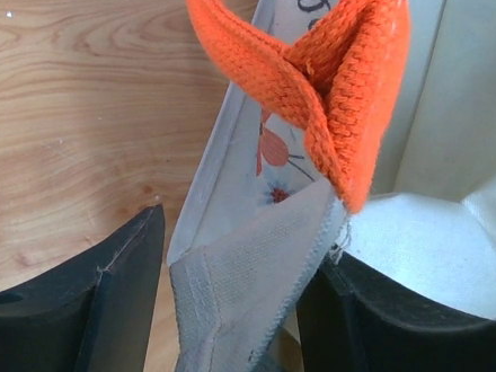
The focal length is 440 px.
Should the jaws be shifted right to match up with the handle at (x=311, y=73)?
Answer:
yes
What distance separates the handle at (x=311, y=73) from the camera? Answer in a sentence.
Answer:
The camera depth at the handle at (x=311, y=73) is 8.8 centimeters.
